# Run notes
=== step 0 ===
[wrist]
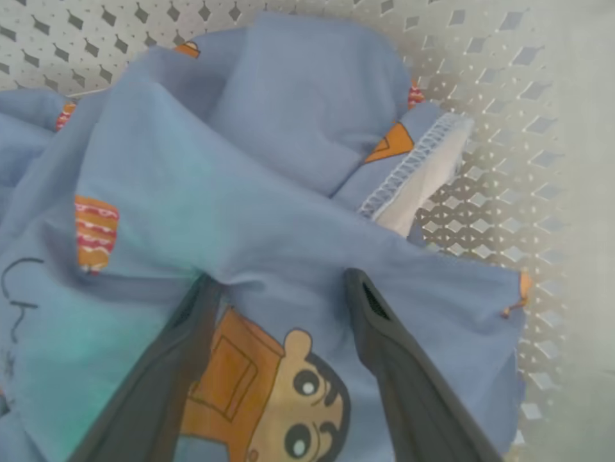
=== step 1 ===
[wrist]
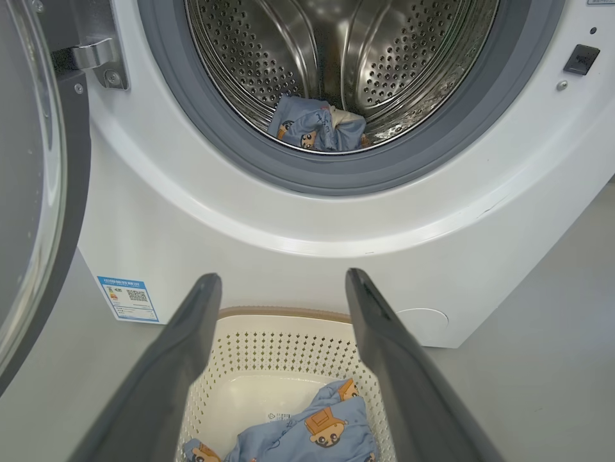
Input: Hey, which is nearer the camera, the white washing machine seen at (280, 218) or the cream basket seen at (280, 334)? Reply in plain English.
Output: The white washing machine is closer to the camera.
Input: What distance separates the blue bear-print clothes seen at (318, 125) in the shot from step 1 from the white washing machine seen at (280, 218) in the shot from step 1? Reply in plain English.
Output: Around 0.173 m.
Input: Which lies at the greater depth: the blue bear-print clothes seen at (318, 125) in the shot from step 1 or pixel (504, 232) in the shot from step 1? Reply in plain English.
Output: I think the blue bear-print clothes seen at (318, 125) in the shot from step 1.
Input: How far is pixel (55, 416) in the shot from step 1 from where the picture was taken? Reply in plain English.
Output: It's roughly 0.386 m from the lens.
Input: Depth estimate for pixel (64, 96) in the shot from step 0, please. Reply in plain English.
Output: 0.118 m, roughly.
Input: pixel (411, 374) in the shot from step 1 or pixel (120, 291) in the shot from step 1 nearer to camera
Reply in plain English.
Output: Pixel (411, 374) in the shot from step 1 is in front.
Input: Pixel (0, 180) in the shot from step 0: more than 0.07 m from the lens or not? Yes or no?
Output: Yes
